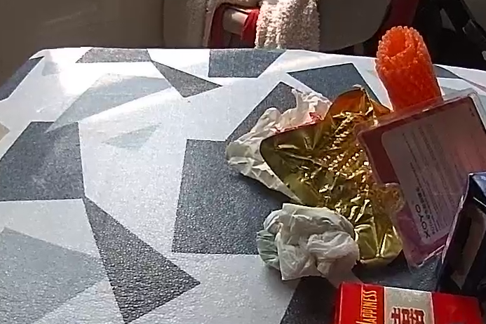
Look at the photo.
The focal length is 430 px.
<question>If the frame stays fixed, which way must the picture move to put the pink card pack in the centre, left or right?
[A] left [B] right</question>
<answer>[A]</answer>
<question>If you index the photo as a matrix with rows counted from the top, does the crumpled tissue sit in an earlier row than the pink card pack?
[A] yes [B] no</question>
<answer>[B]</answer>
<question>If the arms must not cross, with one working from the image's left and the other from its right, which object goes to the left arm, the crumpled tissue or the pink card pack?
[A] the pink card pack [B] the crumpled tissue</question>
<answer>[B]</answer>
